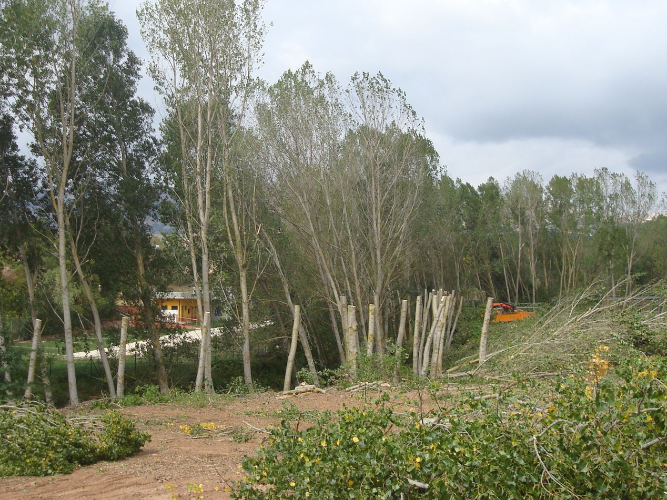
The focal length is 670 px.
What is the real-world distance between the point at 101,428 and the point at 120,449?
1.31 meters

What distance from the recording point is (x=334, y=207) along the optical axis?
20200 millimetres

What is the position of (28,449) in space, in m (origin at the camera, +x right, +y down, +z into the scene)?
(-3.54, 2.30, 7.85)

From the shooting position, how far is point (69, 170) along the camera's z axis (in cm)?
1843

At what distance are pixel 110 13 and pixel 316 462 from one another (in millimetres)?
16882

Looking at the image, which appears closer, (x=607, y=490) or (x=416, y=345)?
(x=607, y=490)

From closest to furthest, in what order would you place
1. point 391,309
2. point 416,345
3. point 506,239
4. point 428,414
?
point 428,414 < point 416,345 < point 391,309 < point 506,239

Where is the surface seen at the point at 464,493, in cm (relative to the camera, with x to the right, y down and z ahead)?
(90, 167, 476)

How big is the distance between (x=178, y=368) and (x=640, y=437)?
20029 millimetres

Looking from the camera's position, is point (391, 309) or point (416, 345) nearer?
point (416, 345)

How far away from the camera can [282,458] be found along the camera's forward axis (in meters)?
6.05

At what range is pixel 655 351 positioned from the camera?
1529 centimetres

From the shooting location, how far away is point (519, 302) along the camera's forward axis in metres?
43.0

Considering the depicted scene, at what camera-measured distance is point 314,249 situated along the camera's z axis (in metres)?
20.3

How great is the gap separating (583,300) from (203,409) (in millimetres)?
10249

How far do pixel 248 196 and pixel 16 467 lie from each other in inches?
505

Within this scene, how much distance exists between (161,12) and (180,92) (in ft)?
7.00

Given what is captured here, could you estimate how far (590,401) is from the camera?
5.04m

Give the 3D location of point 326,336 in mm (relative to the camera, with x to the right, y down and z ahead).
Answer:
(-289, 3395, 26716)

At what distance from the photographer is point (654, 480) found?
4567 mm

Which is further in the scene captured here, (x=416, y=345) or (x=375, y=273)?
(x=375, y=273)

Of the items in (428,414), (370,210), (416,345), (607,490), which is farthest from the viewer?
(370,210)

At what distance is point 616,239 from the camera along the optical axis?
1480 inches
